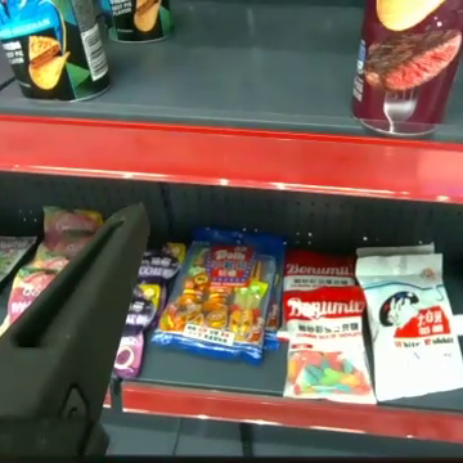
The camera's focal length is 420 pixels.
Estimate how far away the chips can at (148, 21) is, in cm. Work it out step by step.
Physical size ≈ 5.9 cm
Opposite edges: (107, 21), (171, 21)
Apparent size = 171 − 107 = 64 px
Distance = focal length × physical size ÷ apparent size = 420 × 5.9 ÷ 64 = 38.7 cm
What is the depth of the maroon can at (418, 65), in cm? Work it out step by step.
Physical size ≈ 6.0 cm
Opposite edges: (359, 56), (456, 71)
Apparent size = √((456 − 359)² + (71 − 56)²) = 98 px
Distance = focal length × physical size ÷ apparent size = 420 × 6.0 ÷ 98 = 25.7 cm
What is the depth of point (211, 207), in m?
0.725
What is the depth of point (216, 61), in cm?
37.3
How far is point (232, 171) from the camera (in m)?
0.297
